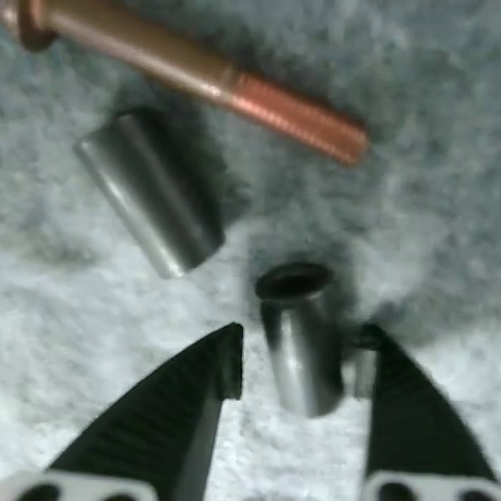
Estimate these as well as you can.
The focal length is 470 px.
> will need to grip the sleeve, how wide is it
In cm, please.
1.5 centimetres, roughly.
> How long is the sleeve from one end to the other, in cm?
3.3 centimetres end to end.
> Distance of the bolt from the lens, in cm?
Around 7.6 centimetres.
